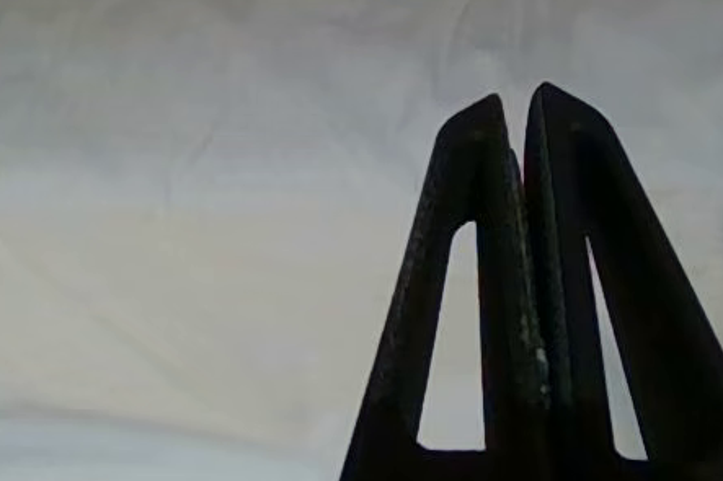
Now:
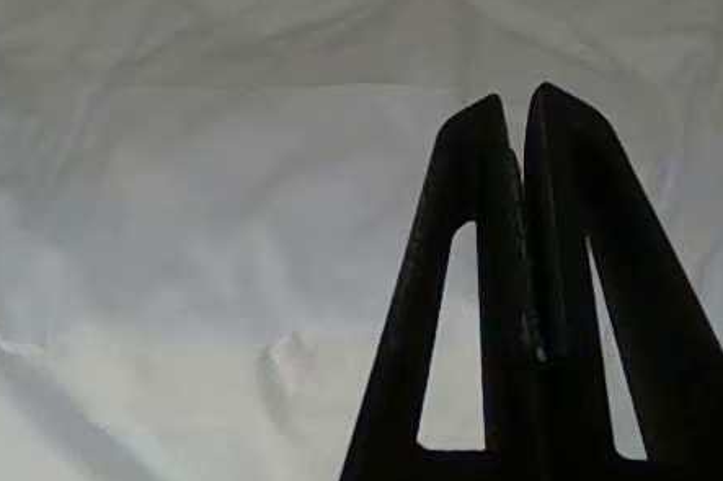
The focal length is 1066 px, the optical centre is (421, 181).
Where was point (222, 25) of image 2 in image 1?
out of view
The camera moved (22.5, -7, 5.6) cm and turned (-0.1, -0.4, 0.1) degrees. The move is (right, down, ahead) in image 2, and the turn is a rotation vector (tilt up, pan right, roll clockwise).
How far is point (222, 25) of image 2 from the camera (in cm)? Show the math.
Match in image 1: out of view, so can't triangulate
Depth ≈ 55.9 cm
